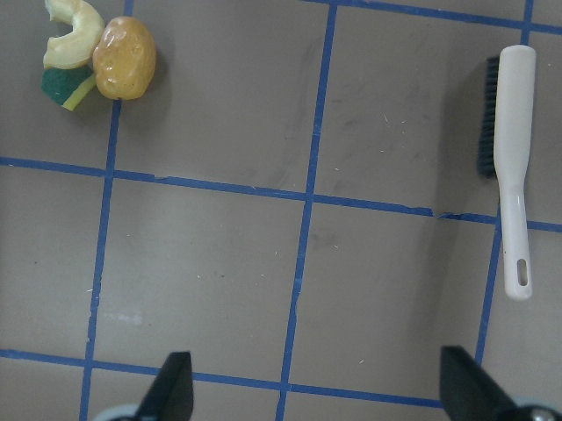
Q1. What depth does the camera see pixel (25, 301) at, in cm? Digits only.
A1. 50.0

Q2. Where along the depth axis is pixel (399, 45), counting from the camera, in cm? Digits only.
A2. 48.7

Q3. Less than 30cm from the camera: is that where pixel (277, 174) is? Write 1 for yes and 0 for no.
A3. 0

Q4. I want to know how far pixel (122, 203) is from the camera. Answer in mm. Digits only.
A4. 495

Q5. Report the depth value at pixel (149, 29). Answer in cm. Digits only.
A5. 48.6

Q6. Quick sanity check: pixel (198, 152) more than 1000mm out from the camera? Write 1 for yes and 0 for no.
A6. 0

